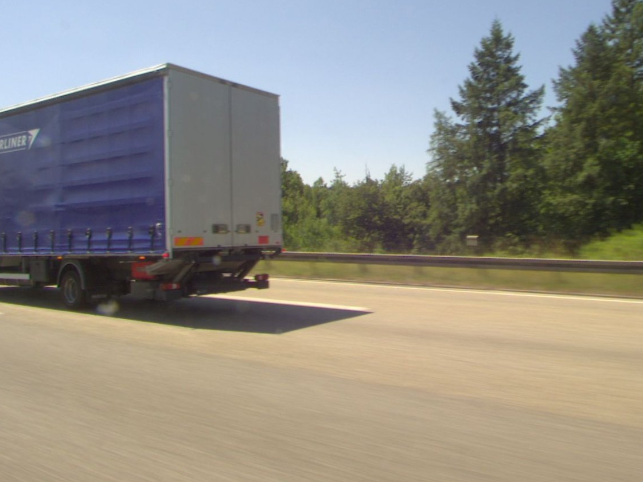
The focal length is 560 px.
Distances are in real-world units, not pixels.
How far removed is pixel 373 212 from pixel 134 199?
55496 millimetres

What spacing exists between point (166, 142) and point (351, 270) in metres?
8.87

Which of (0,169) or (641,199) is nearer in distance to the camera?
(0,169)

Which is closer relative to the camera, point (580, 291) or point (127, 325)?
point (127, 325)

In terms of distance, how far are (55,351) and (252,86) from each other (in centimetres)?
465

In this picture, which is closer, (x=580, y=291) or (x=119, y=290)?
(x=119, y=290)

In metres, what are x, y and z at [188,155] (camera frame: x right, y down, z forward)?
(-2.00, -1.28, 8.94)

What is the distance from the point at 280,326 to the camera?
8682 millimetres

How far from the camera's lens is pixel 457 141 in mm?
52326

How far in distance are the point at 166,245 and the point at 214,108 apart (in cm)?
225

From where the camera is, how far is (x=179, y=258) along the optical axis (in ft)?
30.4

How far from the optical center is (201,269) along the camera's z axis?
917cm

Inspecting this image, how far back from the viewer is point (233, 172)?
8892mm

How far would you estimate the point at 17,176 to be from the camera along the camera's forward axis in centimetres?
1213

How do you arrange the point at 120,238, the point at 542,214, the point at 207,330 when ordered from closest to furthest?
the point at 207,330 → the point at 120,238 → the point at 542,214

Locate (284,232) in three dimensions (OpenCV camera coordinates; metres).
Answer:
(-0.60, -0.15, 9.79)

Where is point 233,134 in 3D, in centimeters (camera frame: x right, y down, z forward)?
(-133, -159, 891)

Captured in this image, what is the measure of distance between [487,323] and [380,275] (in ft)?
25.6

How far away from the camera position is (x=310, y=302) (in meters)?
11.5

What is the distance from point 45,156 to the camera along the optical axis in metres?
11.5

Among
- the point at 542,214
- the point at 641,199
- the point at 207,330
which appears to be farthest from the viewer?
the point at 542,214

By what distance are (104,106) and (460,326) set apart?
708 centimetres

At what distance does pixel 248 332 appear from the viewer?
8.34 metres
